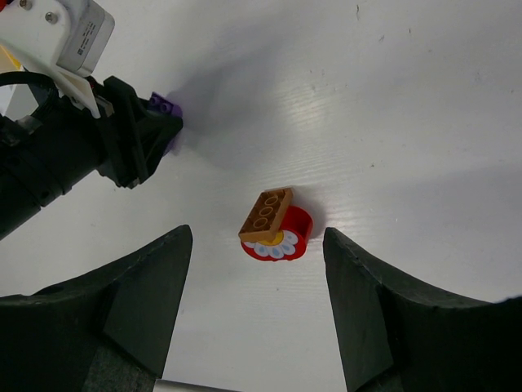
Q: How deep is the orange-brown lego located at column 262, row 224 relative to the fingertips, in the gripper's pointing direction? Tell me briefly.
A: 7.9 centimetres ahead.
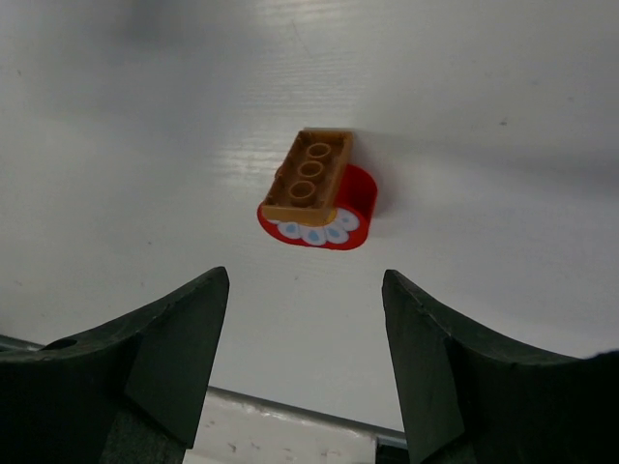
Q: How deep is the orange-brown lego located at column 302, row 193 relative to the fingertips, in the gripper's pointing direction? Tell me briefly.
A: 5.7 centimetres ahead.
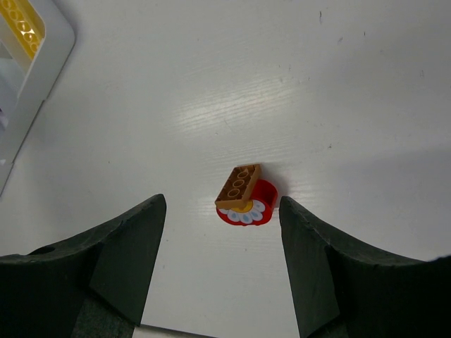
Q: How deep is the orange-brown lego located at column 235, row 193 relative to the fingertips, in the gripper's pointing direction? Tell me briefly.
A: 8.2 centimetres ahead.
